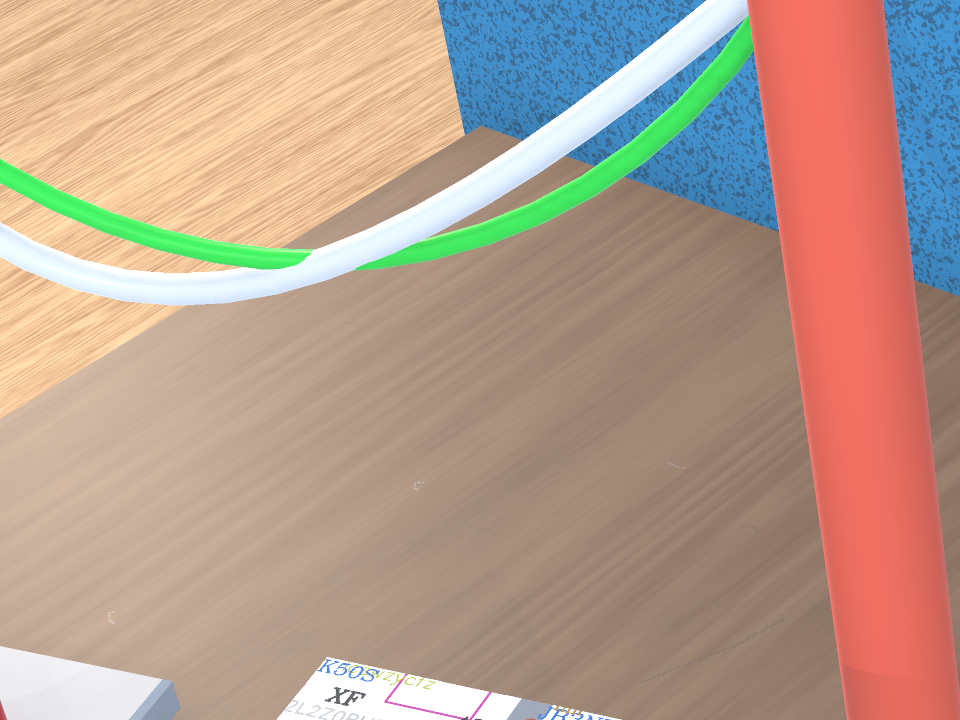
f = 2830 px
1. What's the spatial distance between the point at column 59, row 374 and the point at column 209, row 185 (centimetres)? No need to be exact. Format: JSON
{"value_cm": 36}
2. From the camera, how far is the point at column 882, row 59 (centimetres)? No need to be exact. Format: JSON
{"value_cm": 58}
3. Report the point-to-point distance between the point at column 848, row 719 and the point at column 882, row 59. Report lengths in centimetres. No need to be exact. Format: JSON
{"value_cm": 18}
4. Is distance camera to the point at column 855, row 649 smaller than 120cm? Format: JSON
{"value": true}
5. What is the depth value of the point at column 848, row 719 (centimetres)? No need to be exact. Format: JSON
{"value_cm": 68}
6. What's the camera depth reading for the point at column 59, row 374 (centimetres)? No need to be exact. Format: JSON
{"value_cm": 275}
7. Looking at this photo, what's the depth of the point at column 15, row 712 (centimetres)? No need to be exact. Format: JSON
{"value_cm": 88}
